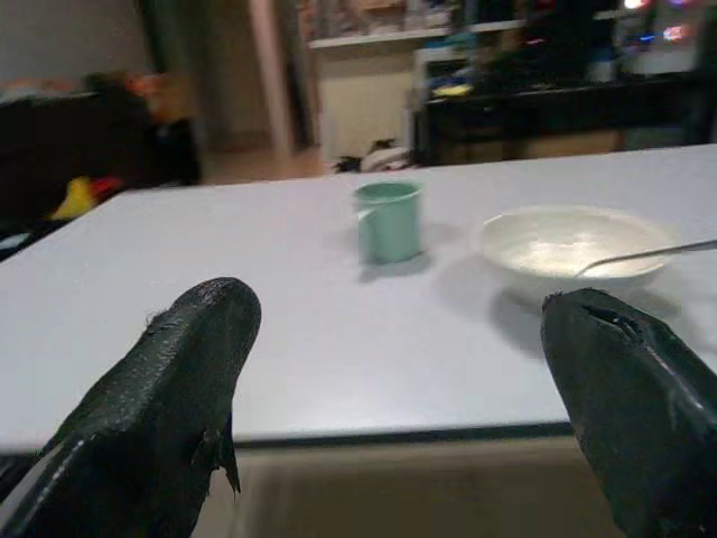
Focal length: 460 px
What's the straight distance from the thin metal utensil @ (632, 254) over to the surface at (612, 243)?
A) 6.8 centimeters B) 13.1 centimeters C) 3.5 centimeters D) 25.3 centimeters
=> C) 3.5 centimeters
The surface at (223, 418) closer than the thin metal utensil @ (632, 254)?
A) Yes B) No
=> A) Yes
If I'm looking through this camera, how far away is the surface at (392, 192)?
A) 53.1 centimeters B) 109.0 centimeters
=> A) 53.1 centimeters
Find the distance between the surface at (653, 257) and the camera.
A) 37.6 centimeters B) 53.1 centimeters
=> A) 37.6 centimeters
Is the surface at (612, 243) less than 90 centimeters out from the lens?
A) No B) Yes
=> B) Yes
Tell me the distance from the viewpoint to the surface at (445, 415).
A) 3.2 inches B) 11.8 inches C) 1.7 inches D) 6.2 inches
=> B) 11.8 inches
